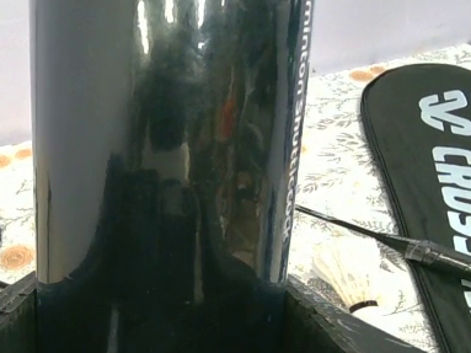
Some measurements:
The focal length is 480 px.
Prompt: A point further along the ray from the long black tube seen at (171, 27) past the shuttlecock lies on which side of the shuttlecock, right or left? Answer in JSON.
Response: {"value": "right"}

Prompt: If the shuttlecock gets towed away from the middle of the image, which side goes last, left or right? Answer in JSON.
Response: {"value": "left"}

